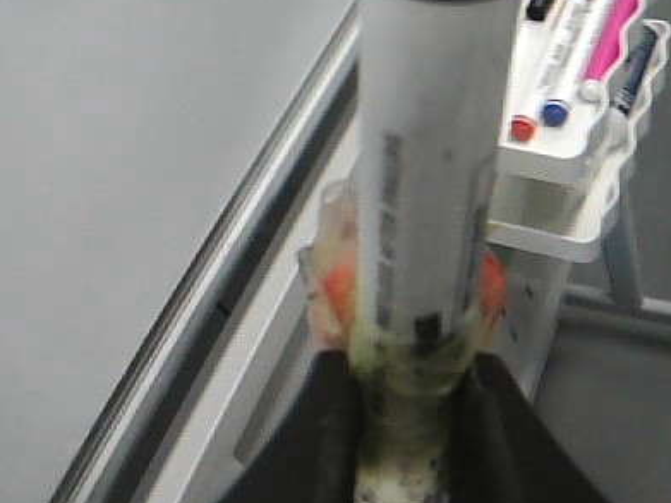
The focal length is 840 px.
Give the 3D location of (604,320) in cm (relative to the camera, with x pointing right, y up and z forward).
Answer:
(36.0, -9.2, 112.0)

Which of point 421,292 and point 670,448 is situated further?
point 670,448

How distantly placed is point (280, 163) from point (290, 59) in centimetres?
4.2

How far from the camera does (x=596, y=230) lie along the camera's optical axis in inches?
20.59

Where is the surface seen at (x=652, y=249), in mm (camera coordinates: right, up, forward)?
(442, 1, 1152)

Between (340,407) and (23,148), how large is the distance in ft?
0.570

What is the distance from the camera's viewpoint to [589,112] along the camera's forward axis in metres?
0.483

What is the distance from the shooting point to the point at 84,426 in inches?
11.11

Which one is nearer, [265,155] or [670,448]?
[265,155]

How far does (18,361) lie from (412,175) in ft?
0.647

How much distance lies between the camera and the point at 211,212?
31.4 centimetres

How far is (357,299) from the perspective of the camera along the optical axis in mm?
110

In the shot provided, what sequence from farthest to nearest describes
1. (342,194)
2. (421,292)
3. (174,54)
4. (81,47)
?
(174,54) > (81,47) > (342,194) > (421,292)

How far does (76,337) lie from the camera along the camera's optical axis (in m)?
0.271

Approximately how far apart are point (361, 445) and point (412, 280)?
0.114 feet

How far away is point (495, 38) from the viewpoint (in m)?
0.077

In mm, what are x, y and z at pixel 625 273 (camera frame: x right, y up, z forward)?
(335, -27, 960)

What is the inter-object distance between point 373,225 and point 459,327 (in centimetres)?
2.0

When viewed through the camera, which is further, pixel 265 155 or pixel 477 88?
pixel 265 155

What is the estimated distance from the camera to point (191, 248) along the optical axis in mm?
308

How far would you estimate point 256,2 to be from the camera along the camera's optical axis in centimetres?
31.1

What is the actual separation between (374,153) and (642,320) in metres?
1.094

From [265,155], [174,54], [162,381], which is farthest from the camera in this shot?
[265,155]
